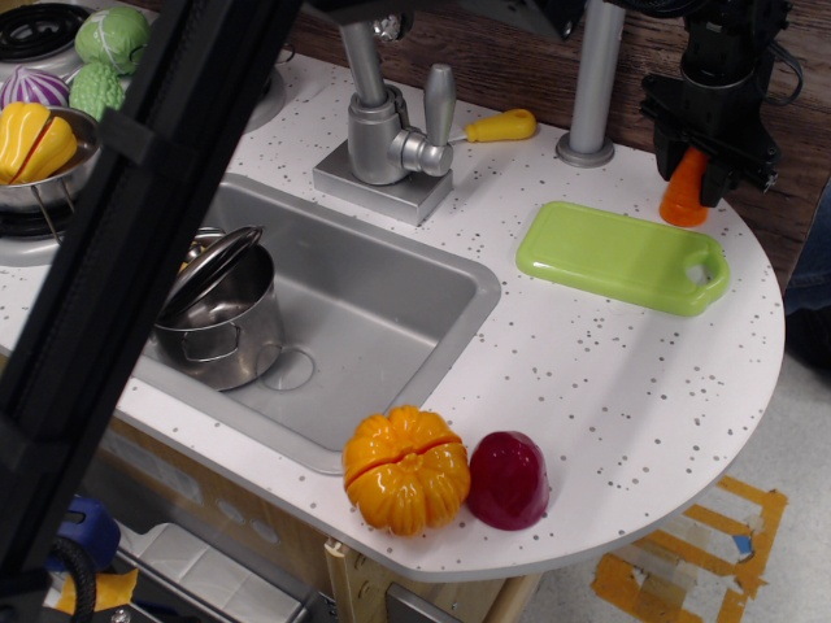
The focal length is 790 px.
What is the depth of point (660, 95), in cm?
50.3
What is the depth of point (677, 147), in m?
0.53
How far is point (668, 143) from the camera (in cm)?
51.7
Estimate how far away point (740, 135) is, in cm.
47.6
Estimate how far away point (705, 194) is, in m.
0.52
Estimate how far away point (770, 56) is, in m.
0.46
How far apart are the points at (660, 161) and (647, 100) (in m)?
0.04
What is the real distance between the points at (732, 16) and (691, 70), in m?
0.04
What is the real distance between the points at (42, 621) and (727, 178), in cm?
43.6
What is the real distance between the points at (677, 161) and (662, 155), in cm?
2.0
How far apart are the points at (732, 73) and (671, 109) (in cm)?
6.0
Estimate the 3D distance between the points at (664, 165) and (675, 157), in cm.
1.0
